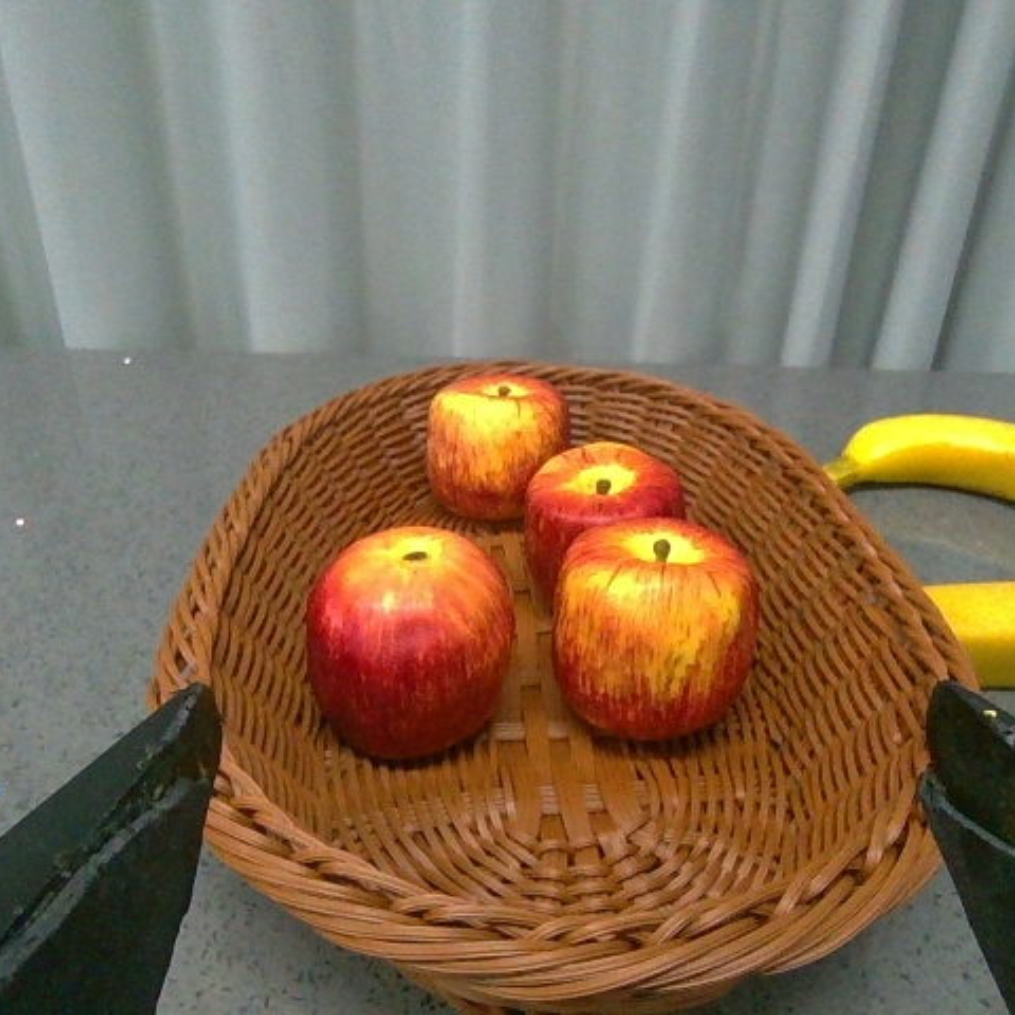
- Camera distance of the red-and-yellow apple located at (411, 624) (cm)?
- 25.4 centimeters
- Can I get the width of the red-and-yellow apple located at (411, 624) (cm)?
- 6.5 centimeters
